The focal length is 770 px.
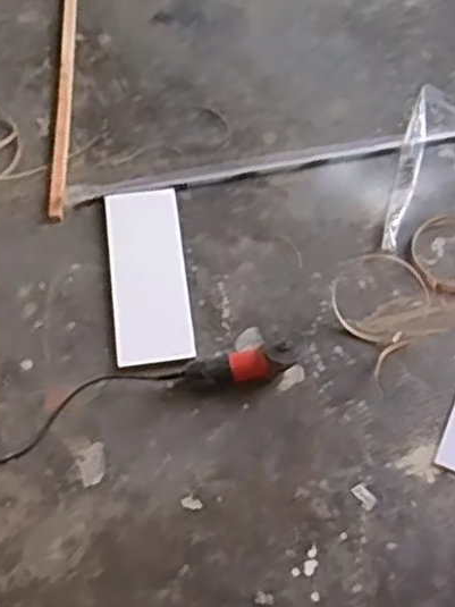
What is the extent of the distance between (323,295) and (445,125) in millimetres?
658

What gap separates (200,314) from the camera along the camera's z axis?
1794mm

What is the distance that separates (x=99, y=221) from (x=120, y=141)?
0.283 metres

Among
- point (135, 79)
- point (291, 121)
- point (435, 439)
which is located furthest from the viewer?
point (135, 79)

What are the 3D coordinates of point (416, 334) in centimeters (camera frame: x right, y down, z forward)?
(42.5, 7.0, 171.1)

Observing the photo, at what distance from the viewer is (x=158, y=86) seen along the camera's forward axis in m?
2.264

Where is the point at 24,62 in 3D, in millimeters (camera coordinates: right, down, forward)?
(-524, -615, 2223)

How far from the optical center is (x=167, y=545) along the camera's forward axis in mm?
1454

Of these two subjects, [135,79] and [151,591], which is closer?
[151,591]

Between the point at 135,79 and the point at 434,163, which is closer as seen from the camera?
the point at 434,163

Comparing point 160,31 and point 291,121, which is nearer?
point 291,121

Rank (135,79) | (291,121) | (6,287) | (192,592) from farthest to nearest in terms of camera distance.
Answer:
(135,79) → (291,121) → (6,287) → (192,592)

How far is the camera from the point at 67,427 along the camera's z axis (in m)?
1.628

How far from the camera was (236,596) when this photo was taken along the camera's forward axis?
140.0cm

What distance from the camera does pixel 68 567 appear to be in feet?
4.788

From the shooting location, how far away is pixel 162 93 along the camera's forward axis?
220.8cm

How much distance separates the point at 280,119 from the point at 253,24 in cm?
47.4

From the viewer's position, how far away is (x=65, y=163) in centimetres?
206.2

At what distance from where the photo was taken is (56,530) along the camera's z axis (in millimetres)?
1475

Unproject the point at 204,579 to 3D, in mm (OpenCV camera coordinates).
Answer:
(-45, 523, 1419)

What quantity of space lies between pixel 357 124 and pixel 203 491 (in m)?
1.154

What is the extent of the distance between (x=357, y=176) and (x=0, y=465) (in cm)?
108.8

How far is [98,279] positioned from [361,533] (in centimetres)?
82.8
